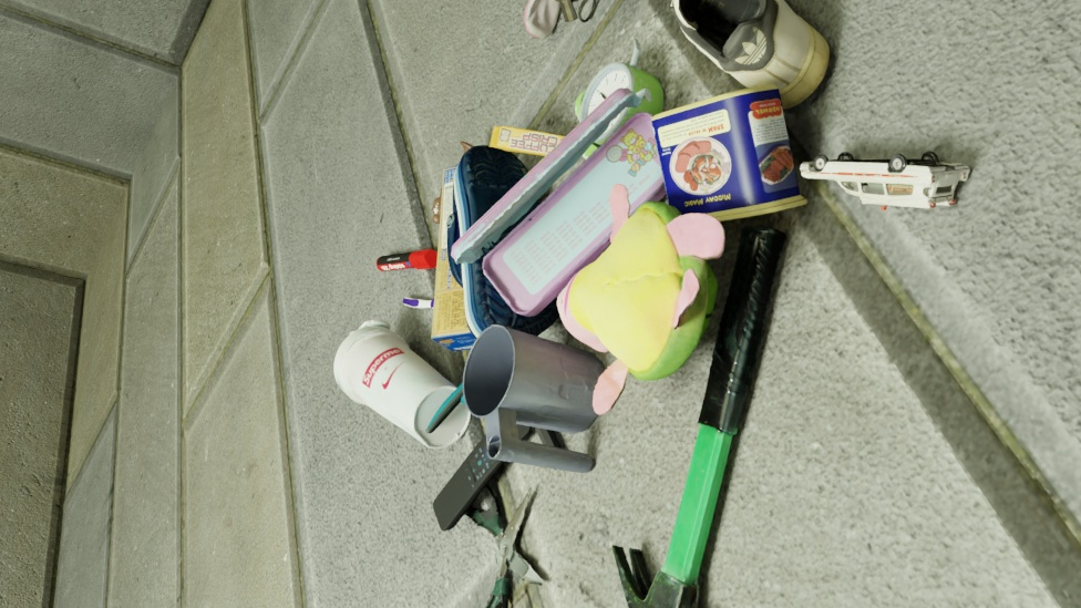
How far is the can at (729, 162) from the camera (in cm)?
79.2
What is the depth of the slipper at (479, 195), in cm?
104.4
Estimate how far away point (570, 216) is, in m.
0.845
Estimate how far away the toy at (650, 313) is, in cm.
81.3
